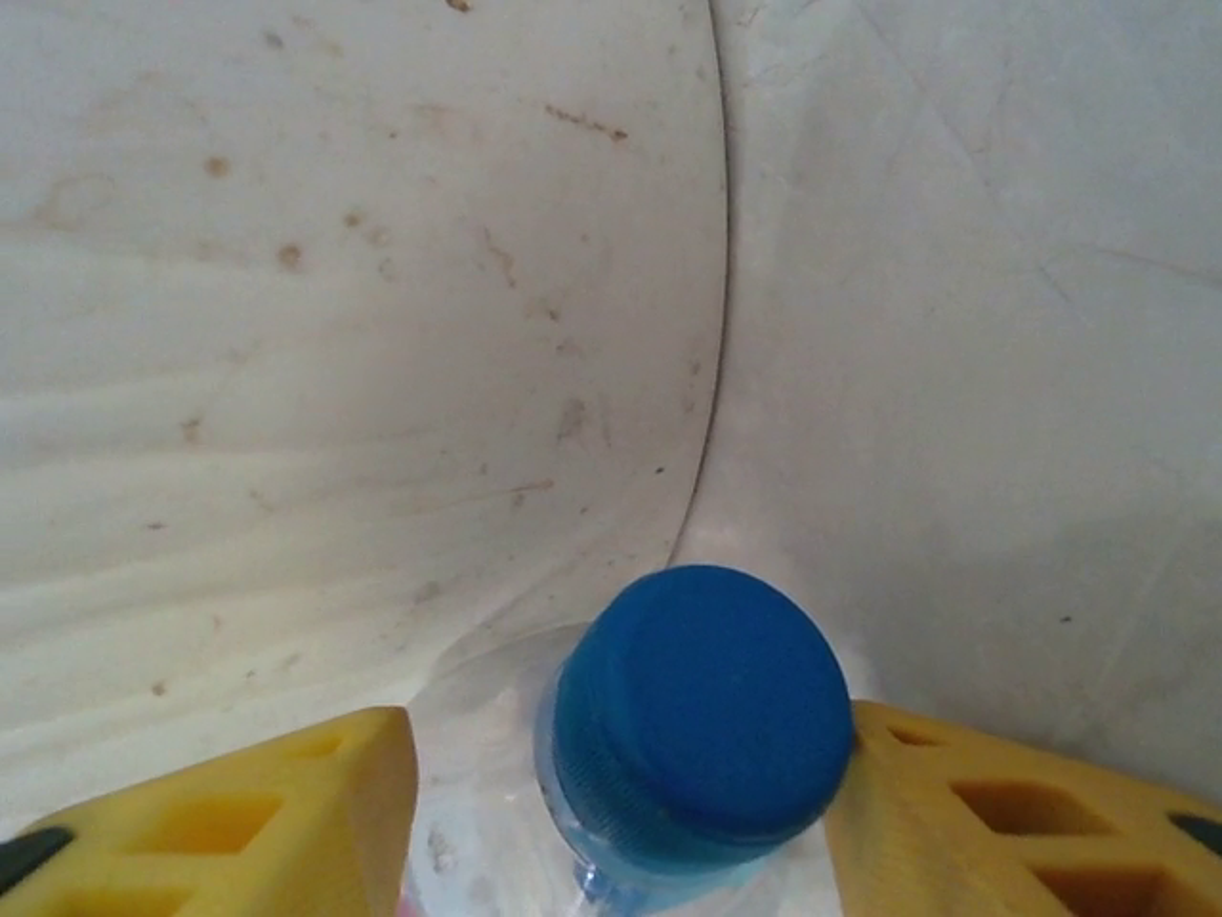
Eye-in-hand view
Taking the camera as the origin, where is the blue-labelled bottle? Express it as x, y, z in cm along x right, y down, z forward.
[0.2, 2.8, 6.9]
